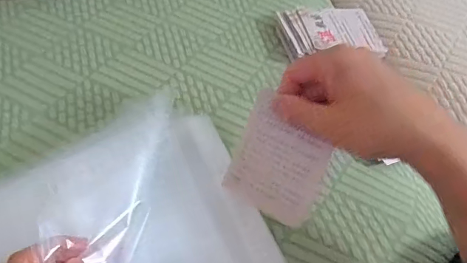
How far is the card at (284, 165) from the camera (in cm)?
34.5
